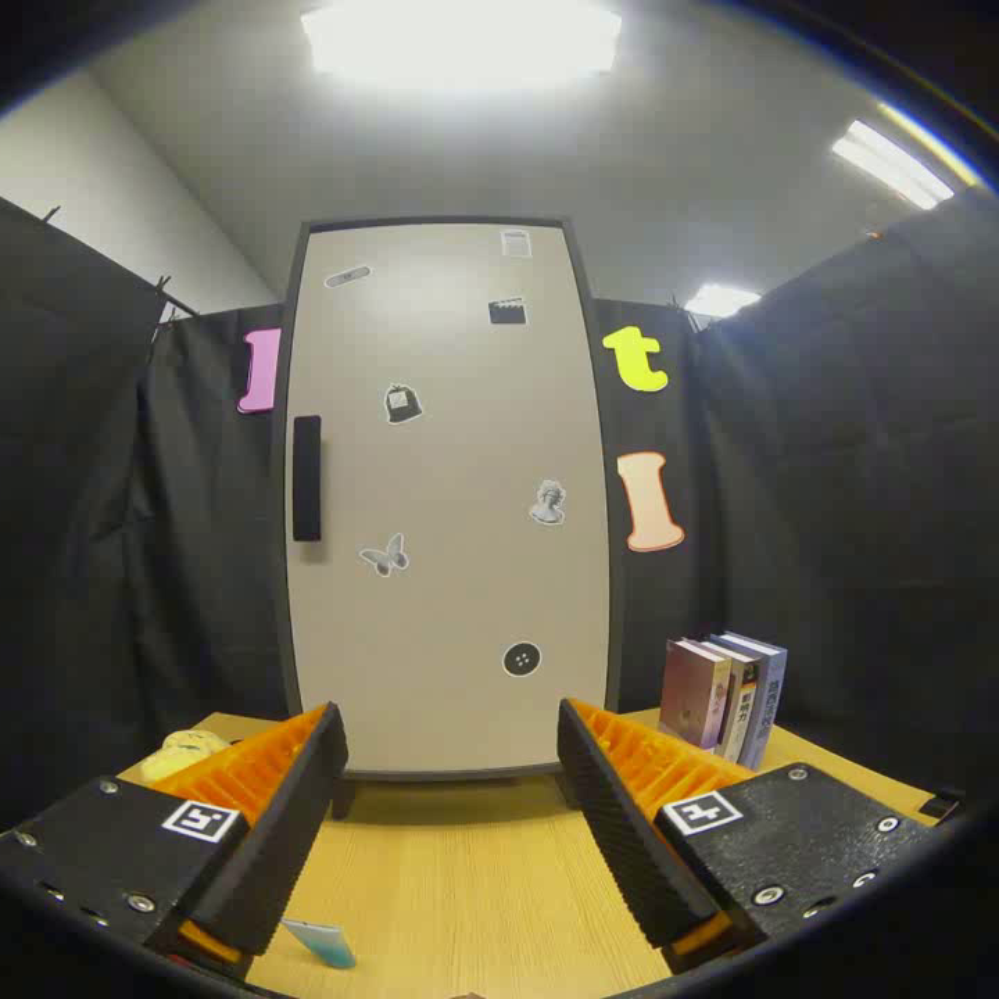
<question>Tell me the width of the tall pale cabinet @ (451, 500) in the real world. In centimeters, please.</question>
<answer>Roughly 33.8 centimeters.</answer>
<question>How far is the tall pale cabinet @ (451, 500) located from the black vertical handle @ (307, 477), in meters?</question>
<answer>It's about 0.151 meters.</answer>
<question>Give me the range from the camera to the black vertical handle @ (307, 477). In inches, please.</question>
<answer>It's roughly 17.6 inches from the lens.</answer>
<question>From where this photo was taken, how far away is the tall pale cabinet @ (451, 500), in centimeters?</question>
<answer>About 46.1 centimeters from the camera.</answer>
